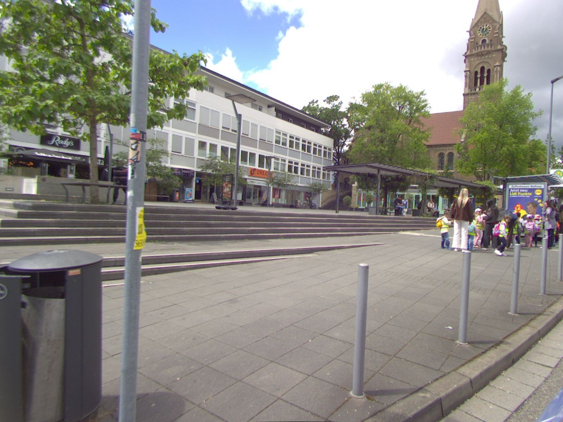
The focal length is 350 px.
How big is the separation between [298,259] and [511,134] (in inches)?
1813

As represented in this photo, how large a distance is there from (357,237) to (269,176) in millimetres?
24503

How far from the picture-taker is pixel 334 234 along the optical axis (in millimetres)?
12244

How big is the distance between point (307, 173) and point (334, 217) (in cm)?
3875

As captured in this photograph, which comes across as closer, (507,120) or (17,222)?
(17,222)

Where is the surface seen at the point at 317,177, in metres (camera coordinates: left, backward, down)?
(-5.61, -53.06, -4.90)

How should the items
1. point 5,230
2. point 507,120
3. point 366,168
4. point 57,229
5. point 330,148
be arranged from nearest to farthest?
point 5,230 → point 57,229 → point 366,168 → point 507,120 → point 330,148

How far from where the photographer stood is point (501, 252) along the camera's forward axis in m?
9.64

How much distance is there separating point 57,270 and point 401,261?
22.0ft

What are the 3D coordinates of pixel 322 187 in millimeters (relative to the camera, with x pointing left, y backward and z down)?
(-5549, -46221, -3027)

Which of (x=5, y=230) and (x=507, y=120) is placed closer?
(x=5, y=230)

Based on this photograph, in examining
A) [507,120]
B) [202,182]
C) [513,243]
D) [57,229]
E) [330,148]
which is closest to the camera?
[57,229]

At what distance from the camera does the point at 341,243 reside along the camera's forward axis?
10065 millimetres

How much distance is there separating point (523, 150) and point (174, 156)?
41110 mm

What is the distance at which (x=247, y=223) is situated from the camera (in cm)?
1074

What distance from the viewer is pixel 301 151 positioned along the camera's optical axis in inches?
1943

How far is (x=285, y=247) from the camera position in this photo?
27.9 ft

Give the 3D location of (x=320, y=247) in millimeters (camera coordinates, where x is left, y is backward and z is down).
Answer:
(-1026, -9197, 913)

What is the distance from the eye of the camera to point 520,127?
140ft

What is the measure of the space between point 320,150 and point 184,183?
2501 cm

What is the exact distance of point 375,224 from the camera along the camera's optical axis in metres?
14.7

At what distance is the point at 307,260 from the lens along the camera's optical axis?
25.7 ft

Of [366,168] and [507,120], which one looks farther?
[507,120]
